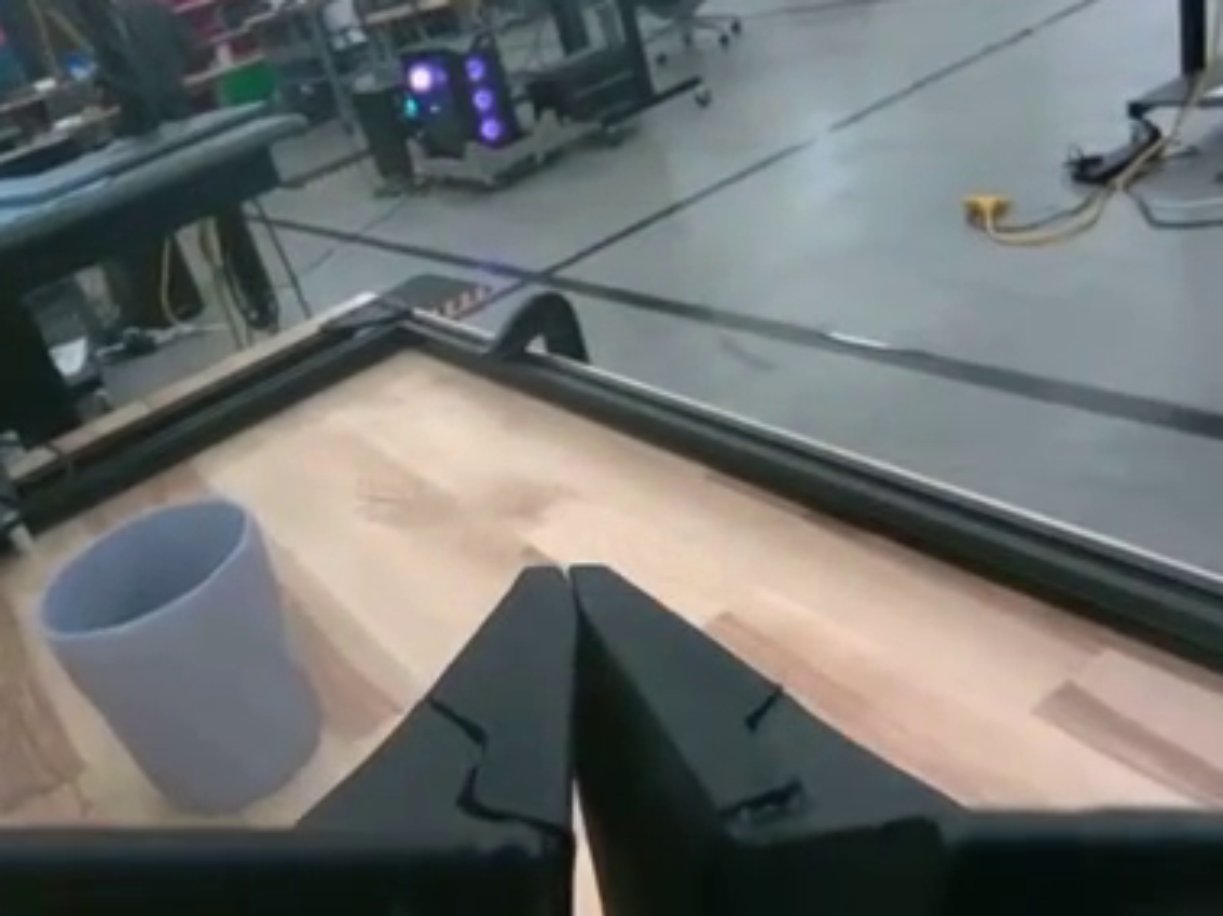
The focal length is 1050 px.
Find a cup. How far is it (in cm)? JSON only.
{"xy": [166, 632], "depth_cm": 36.4}
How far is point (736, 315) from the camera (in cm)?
285.6
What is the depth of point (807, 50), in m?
5.12
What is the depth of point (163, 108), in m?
1.42
